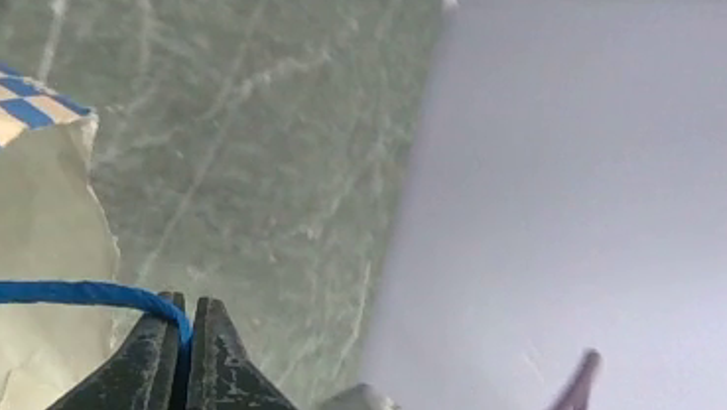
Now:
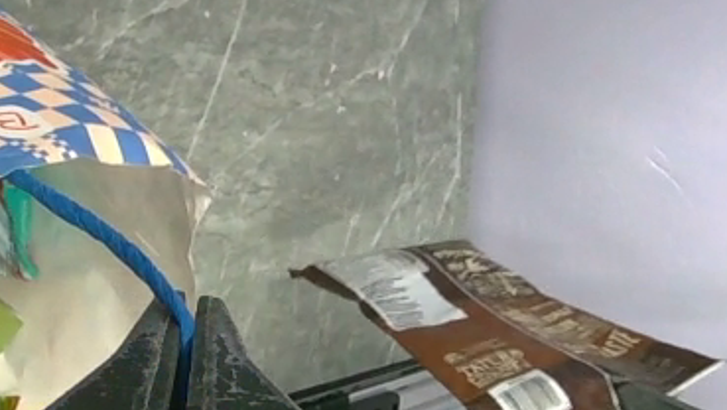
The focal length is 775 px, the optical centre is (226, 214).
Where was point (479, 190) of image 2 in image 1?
[369, 351]
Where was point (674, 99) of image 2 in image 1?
[550, 304]
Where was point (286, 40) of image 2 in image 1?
[240, 190]
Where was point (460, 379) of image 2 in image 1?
out of view
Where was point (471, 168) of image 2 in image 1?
[368, 331]
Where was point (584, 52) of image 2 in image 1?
[479, 246]
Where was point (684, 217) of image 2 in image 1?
out of view
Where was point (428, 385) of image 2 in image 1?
out of view
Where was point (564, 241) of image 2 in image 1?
out of view
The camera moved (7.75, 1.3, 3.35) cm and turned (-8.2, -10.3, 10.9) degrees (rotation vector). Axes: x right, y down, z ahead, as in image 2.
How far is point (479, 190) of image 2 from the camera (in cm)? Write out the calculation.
In image 1: (369, 351)
Lens distortion: small
With the camera's turn undone = (369, 351) rotated by (8.2, 10.3, -10.9) degrees = (530, 199)
Disparity in x = 530 - 479 = 51 px
Pixels from centre = 530 - 226 = 304 px
Depth = (focal length × move right - pixels from centre × move ahead) / disparity = (775 × 7.75 - 304 × 3.35) / 51 = (6006.25 - 1018.4) / 51 = 4987.85 / 51 = 97.8 cm
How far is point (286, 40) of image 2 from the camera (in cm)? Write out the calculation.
In image 1: (240, 190)
Lens distortion: small
With the camera's turn undone = (240, 190) rotated by (8.2, 10.3, -10.9) degrees = (366, 61)
Disparity in x = 366 - 286 = 80 px
Pixels from centre = 366 - 226 = 140 px
Depth = (focal length × move right - pixels from centre × move ahead) / disparity = (775 × 7.75 - 140 × 3.35) / 80 = (6006.25 - 469) / 80 = 5537.25 / 80 = 69.2 cm
